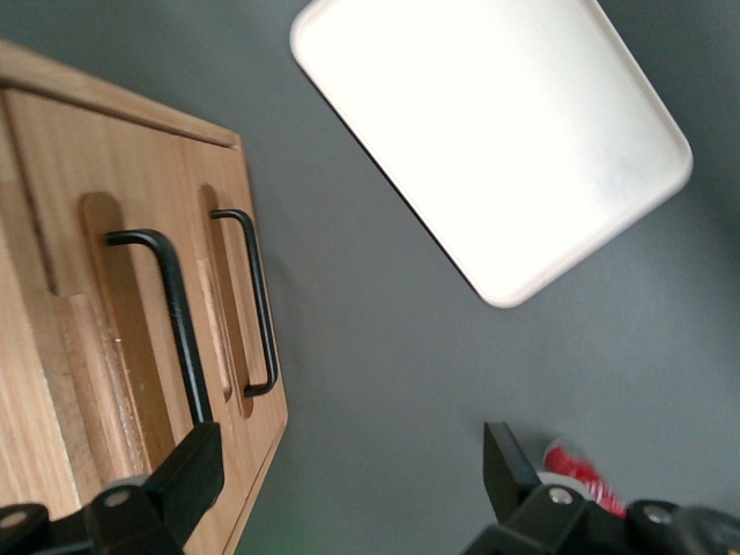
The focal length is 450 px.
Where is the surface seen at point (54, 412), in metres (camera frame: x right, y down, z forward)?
(-0.139, 0.058, 0.192)

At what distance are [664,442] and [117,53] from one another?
784 millimetres

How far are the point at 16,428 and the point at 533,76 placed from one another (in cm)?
50.7

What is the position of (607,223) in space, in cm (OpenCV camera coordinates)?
(26.1, -6.1, 49.8)

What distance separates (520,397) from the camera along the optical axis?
546 mm

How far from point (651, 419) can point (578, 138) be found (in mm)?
355

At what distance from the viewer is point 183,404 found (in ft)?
0.968

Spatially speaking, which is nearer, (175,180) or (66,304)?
(66,304)

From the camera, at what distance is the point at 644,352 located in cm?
52.9

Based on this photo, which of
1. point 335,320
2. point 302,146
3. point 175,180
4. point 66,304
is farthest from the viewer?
point 335,320

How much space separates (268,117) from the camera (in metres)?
0.484

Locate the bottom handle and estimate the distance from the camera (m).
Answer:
[263, 304], 0.390 m

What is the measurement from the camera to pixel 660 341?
1.723ft

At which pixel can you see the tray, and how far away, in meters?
[497,139], 0.482 meters

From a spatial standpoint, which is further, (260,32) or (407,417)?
(407,417)

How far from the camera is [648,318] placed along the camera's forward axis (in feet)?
1.705

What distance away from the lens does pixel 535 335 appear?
528 millimetres

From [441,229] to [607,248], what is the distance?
7.52 inches

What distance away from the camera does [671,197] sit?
1.605ft
